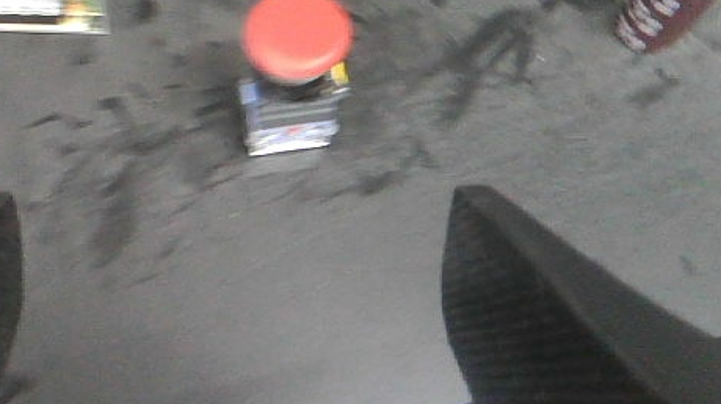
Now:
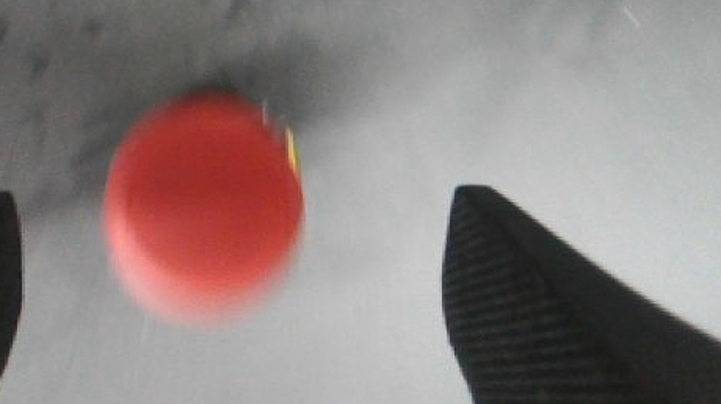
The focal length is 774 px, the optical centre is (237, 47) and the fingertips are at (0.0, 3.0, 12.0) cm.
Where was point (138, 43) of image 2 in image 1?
[241, 55]
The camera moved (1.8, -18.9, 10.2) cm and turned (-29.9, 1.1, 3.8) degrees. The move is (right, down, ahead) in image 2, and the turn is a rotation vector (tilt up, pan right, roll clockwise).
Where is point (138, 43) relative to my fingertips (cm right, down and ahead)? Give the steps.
Same point in image 1: (241, 55)
Lens distortion: small
Without the rotation = (241, 55) rotated by (29.9, -1.1, -3.8) degrees = (211, -387)
Parallax in y = -387 - 43 = -430 px
Pixels from centre = -387 - 47 = -434 px
Depth = (focal length * move down - pixels from centre * move ahead) / parallax = (774 * (-18.9) - (-434) * 10.2) / (-430) = (-14628.6 - (-4426.8)) / (-430) = -10201.8 / (-430) = 23.7 cm
Right of the camera = (x - centre x) * depth / focal length = (138 - 237) * 23.7 / 774 = -3.0 cm
Down from the camera = (y - centre y) * depth / focal length = (43 - 47) * 23.7 / 774 = -0.1 cm
From the fingertips = (right, down, depth) - fingertips = (-3.0, -0.1, 23.7) - (0.0, 3.0, 12.0) = (-3.0, -3.1, 11.7) cm
Between the fingers? no
